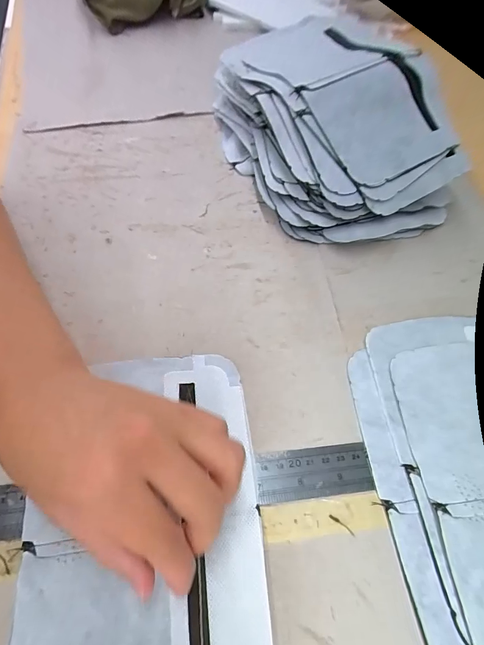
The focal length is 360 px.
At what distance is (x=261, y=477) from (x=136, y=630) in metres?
0.099

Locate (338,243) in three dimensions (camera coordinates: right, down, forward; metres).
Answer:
(0.083, -0.067, 0.305)

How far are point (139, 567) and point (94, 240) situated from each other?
0.238m

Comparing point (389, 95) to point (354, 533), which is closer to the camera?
point (354, 533)

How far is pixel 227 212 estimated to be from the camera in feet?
1.053

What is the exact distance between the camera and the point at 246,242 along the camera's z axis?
30.5 cm

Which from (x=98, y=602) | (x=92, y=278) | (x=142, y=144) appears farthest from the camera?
(x=142, y=144)

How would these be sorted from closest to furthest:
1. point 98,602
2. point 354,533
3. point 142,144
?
point 98,602
point 354,533
point 142,144

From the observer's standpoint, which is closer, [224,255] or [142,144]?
[224,255]

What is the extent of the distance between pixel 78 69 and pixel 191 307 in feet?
1.594

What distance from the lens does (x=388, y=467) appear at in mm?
228

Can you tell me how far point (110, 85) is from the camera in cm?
51.9

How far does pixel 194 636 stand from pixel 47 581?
83 mm

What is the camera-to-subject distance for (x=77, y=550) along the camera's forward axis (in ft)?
0.650

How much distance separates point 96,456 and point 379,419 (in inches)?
7.10

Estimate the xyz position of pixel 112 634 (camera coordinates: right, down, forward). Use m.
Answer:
(-0.066, 0.160, 0.182)

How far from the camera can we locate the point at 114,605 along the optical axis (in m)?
0.187

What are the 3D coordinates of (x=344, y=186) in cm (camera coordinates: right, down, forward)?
(8.1, -10.7, 28.1)

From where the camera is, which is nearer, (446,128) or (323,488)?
(323,488)

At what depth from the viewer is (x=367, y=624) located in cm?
19.2

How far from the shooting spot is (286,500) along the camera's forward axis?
8.59 inches

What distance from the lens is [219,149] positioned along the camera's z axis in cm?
35.5

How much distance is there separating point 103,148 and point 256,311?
229mm
